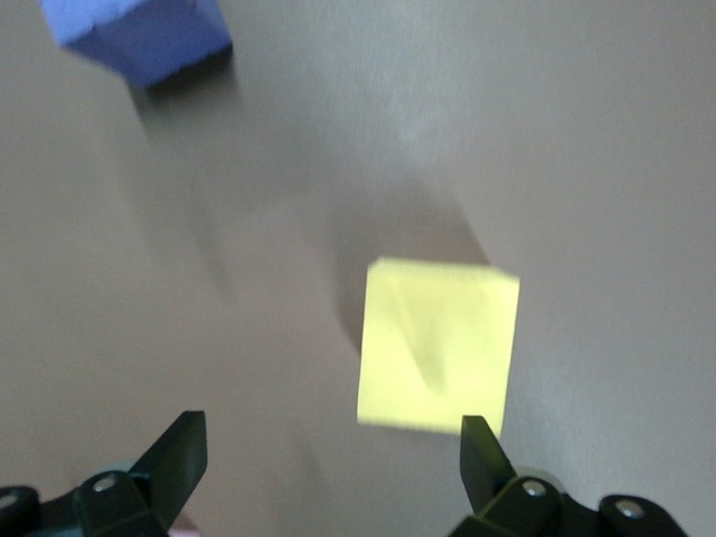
[INFO] side offset from the fingertips to the purple block at (145, 39): 4in to the left.
[INFO] the purple block at (145, 39) forward distance from tips along the tool axis: 2in.
[INFO] the yellow block at (439, 323) depth (from camera): 7in.
[INFO] the yellow block at (439, 323) lateral side relative to the gripper: Right.
